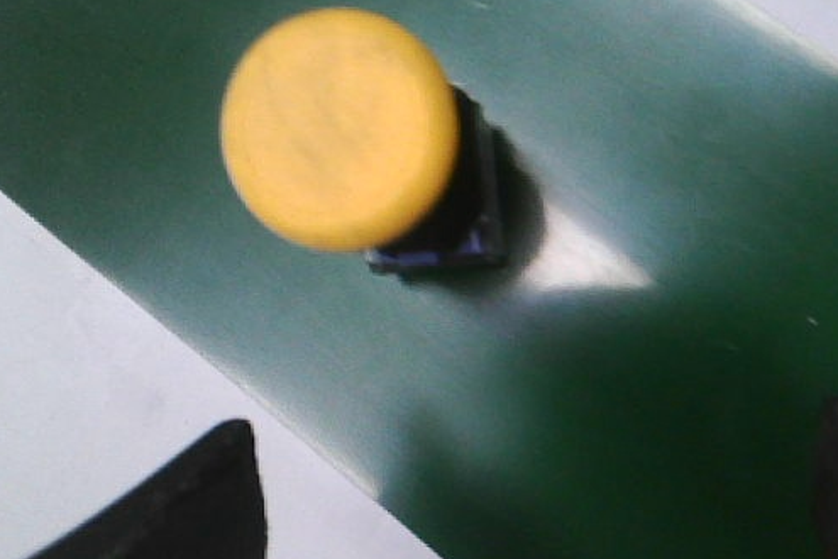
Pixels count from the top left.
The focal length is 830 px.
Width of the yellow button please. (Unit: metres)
0.037

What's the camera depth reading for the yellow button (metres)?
0.129

